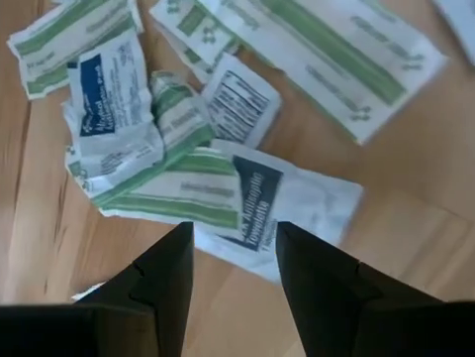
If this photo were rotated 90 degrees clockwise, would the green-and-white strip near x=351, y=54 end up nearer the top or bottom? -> Bottom.
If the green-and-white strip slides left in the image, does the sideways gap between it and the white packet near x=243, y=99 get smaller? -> Yes.
